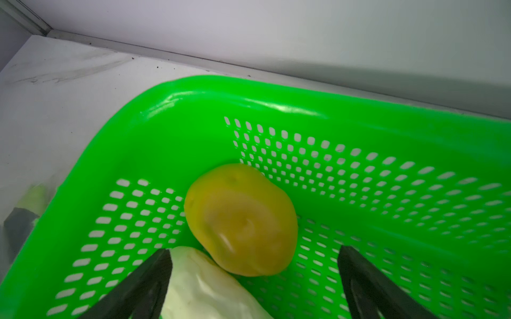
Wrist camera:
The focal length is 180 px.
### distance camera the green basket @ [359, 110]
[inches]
It's 3.1 inches away.

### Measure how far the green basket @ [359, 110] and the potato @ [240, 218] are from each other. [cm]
Around 8.7 centimetres, point to point.

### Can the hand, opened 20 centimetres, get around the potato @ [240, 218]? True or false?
true

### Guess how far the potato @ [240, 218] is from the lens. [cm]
About 11.5 centimetres from the camera.

